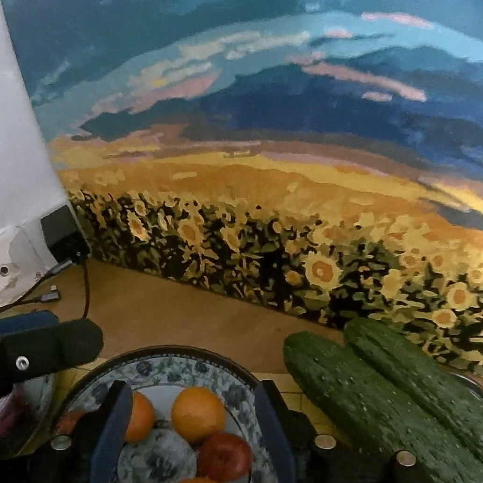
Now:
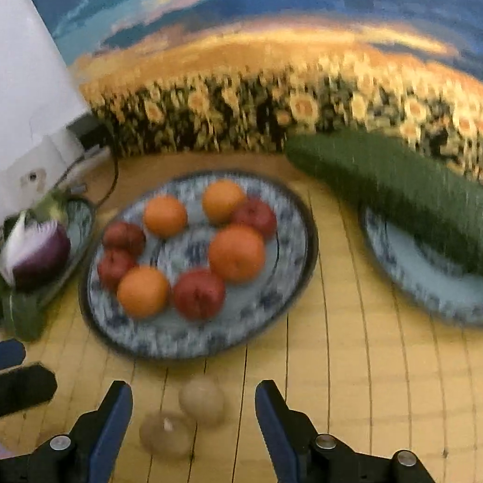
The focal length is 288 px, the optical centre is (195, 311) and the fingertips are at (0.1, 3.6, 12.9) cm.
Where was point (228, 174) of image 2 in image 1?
[211, 363]
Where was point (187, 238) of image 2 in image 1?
[152, 442]
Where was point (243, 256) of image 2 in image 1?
out of view
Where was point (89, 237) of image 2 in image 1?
[54, 387]
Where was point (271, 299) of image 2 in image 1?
out of view
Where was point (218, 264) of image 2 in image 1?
out of view
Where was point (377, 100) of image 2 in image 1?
[418, 281]
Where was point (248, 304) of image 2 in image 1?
out of view
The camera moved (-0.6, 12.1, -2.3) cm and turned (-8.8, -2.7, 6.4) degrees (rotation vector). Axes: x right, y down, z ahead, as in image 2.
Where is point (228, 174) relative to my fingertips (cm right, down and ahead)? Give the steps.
Same point in image 1: (211, 363)
Lens distortion: too large to triangulate
Estimated depth ≈ 22.9 cm
Right of the camera ≈ 2.9 cm
Down from the camera ≈ -12.0 cm
From the fingertips = (right, down, depth) - fingertips = (2.9, -12.0, 22.9) - (0.1, 3.6, 12.9) = (2.8, -15.6, 10.0) cm
Between the fingers? no
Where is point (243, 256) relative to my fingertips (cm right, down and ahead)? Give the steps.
Same point in image 1: out of view, so can't triangulate
Estimated depth ≈ 16.1 cm
Right of the camera ≈ 2.8 cm
Down from the camera ≈ -3.2 cm
From the fingertips = (right, down, depth) - fingertips = (2.8, -3.2, 16.1) - (0.1, 3.6, 12.9) = (2.7, -6.8, 3.2) cm
Between the fingers? no
